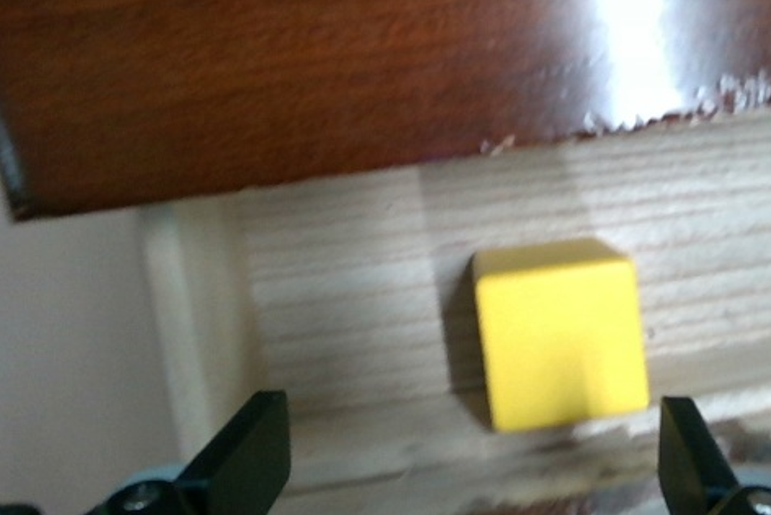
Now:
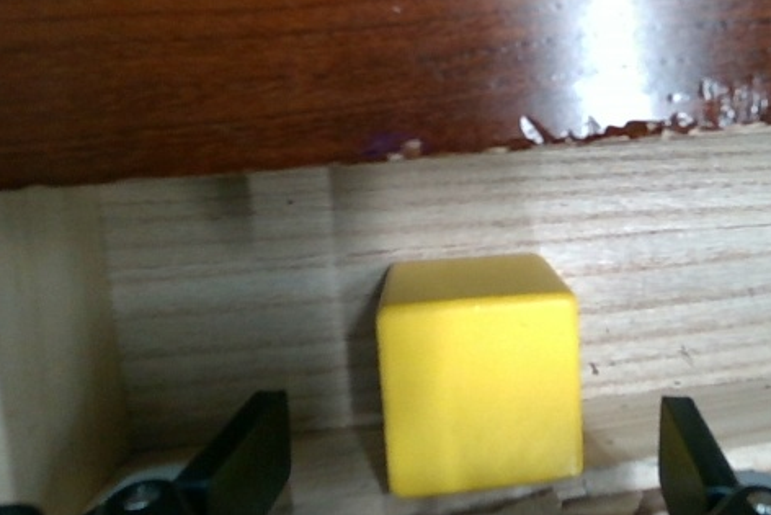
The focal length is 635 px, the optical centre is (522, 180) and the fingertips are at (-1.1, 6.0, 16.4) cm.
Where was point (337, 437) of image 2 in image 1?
[439, 399]
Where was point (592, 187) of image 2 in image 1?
[637, 177]
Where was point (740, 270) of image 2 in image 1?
out of view
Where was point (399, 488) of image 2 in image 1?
[502, 424]
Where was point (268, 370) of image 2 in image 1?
[380, 346]
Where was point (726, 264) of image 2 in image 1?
[757, 235]
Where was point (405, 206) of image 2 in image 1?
[483, 203]
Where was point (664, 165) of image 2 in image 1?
[697, 154]
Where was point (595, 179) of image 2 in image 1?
[639, 170]
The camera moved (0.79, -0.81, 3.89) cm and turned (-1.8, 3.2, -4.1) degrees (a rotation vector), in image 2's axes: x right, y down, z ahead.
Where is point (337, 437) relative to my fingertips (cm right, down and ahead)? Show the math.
Match in image 1: (439, 399)
Lens distortion: small
Corrected for the turn = (439, 399) rotated by (1.8, -3.2, 4.1) degrees = (389, 371)
Disparity in y = 371 - 437 = -66 px
Pixels from centre = 371 - 180 = 191 px
Depth = (focal length * move down - pixels from centre * move ahead) / disparity = (635 * (-0.81) - 191 * 3.89) / (-66) = (-514.35 - 742.99) / (-66) = -1257.34 / (-66) = 19.1 cm
Right of the camera = (x - centre x) * depth / focal length = (337 - 522) * 19.1 / 635 = -5.6 cm
Down from the camera = (y - centre y) * depth / focal length = (437 - 180) * 19.1 / 635 = 7.7 cm
Offset = (right, down, depth) - fingertips = (-5.6, 7.7, 19.1) - (-1.1, 6.0, 16.4) = (-4.5, 1.7, 2.7) cm
Between the fingers? no
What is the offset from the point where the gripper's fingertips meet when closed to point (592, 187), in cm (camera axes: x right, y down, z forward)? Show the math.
Match in image 1: (637, 177)
Lens distortion: small
Corrected for the turn = (637, 177) rotated by (1.8, -3.2, 4.1) degrees = (601, 164)
Disparity in y = 164 - 187 = -23 px
Pixels from centre = 164 - 180 = -16 px
Depth = (focal length * move down - pixels from centre * move ahead) / disparity = (635 * (-0.81) - (-16) * 3.89) / (-23) = (-514.35 - (-62.24)) / (-23) = -452.11 / (-23) = 19.7 cm
Right of the camera = (x - centre x) * depth / focal length = (592 - 522) * 19.7 / 635 = 2.2 cm
Down from the camera = (y - centre y) * depth / focal length = (187 - 180) * 19.7 / 635 = 0.2 cm
Offset = (right, down, depth) - fingertips = (2.2, 0.2, 19.7) - (-1.1, 6.0, 16.4) = (3.3, -5.8, 3.3) cm
Between the fingers? no
